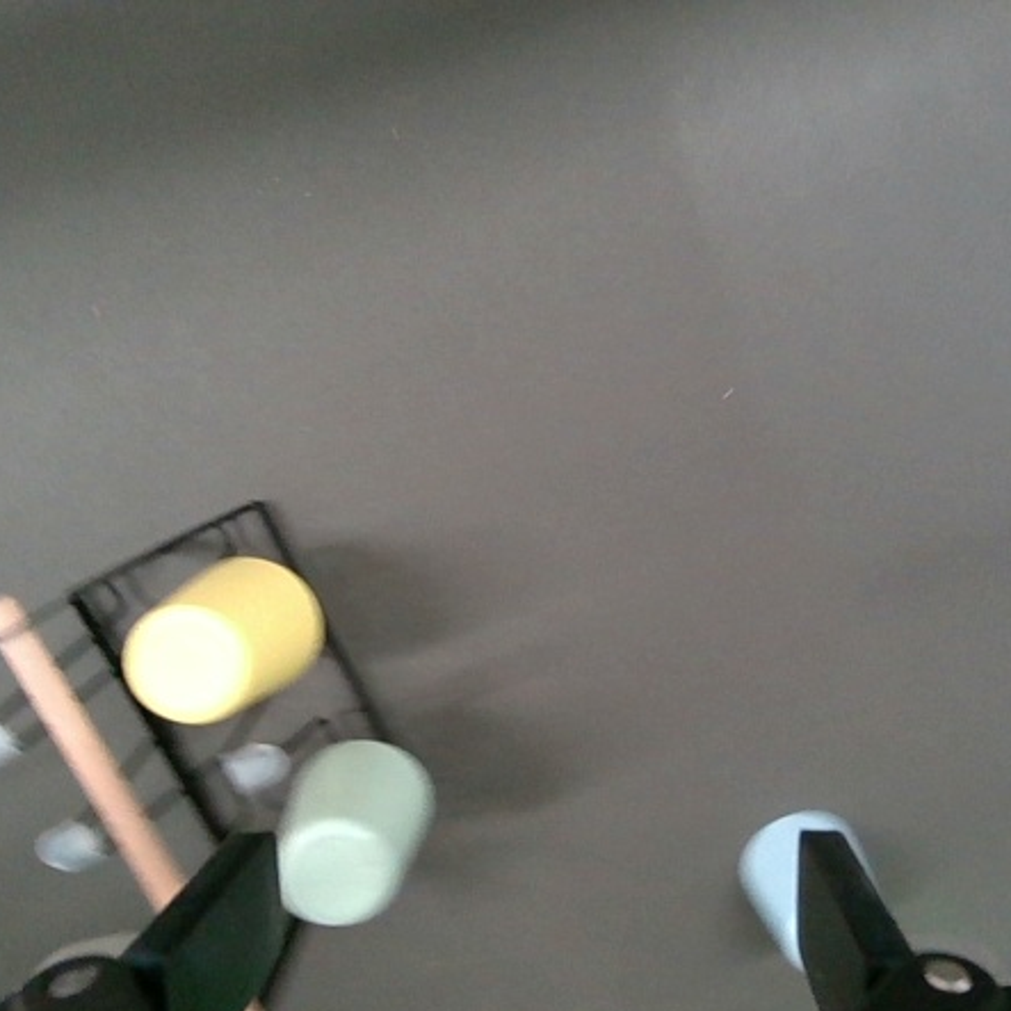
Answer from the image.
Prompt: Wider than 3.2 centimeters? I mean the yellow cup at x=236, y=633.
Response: yes

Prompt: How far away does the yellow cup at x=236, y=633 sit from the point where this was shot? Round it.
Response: about 41 centimeters

